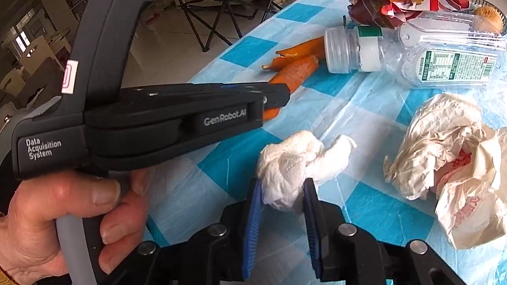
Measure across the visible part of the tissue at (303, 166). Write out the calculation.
Real size: about 3.1 cm
Endpoints: (280, 142), (320, 183)
Size in pixels = sqrt((320 - 280)^2 + (183 - 142)^2) = 57 px
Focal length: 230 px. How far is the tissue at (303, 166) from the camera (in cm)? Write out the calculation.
Depth = focal length * real size / size in pixels = 230 * 3.1 / 57 = 12.5 cm
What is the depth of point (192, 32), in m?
1.578
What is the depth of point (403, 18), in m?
0.129
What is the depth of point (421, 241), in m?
0.065
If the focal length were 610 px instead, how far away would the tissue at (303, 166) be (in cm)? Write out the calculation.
Depth = focal length * real size / size in pixels = 610 * 3.1 / 57 = 33.2 cm
